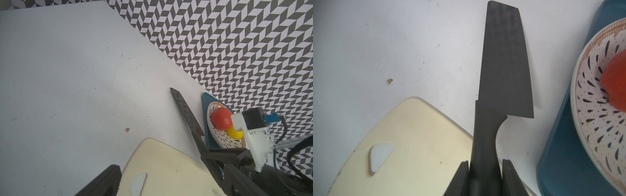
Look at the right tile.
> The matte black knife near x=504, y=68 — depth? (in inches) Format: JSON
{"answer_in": 5.2}
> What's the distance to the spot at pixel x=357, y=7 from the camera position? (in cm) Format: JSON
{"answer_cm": 20.1}
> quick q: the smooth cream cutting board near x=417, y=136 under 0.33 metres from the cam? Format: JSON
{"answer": true}
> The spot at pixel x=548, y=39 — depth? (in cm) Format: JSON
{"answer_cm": 17.6}
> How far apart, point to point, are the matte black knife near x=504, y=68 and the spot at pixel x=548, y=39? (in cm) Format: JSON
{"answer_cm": 11.0}
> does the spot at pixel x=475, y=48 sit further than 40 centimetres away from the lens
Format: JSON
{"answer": false}
